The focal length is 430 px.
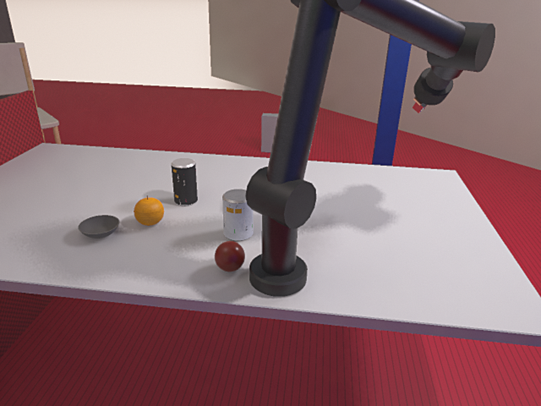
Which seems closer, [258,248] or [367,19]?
[367,19]

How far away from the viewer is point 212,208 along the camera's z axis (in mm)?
1199

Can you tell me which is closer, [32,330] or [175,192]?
[175,192]

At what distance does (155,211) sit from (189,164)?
16.8 centimetres

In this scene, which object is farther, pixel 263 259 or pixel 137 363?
pixel 137 363

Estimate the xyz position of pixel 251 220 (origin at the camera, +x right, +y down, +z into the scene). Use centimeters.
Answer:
(-4.6, 4.2, 104.3)

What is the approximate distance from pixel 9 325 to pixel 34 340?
4.07 inches

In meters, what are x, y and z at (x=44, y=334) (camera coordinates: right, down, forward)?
(-0.849, 0.493, 1.614)

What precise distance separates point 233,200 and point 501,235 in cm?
190.9

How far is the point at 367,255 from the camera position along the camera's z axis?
100.9cm

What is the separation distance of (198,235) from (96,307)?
931mm

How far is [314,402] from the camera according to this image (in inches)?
54.25

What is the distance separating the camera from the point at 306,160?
79.1cm

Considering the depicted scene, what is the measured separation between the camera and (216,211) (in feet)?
3.893

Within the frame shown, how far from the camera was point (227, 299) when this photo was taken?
85.4cm

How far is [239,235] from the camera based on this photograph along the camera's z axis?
1.038 m

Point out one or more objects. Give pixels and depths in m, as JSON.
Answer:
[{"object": "can", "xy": [184, 182], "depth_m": 1.171}, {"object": "ball", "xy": [229, 256], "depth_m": 0.898}, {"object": "bowl", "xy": [99, 226], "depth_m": 1.087}]

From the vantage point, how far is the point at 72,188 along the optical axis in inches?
51.00
